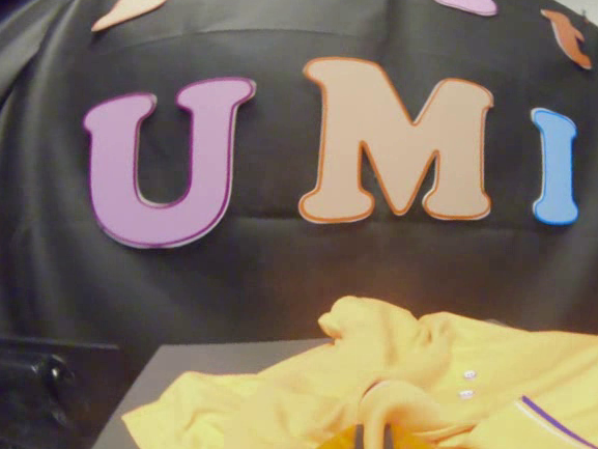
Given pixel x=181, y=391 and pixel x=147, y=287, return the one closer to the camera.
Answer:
Looks like pixel x=181, y=391.
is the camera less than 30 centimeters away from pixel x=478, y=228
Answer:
Nope.
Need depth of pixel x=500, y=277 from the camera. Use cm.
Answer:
It's 54.4 centimeters away.
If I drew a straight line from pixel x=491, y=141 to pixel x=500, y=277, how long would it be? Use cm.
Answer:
Close to 29.5 centimeters.
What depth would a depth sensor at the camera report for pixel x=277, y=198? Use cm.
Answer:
The depth is 52.3 centimeters.
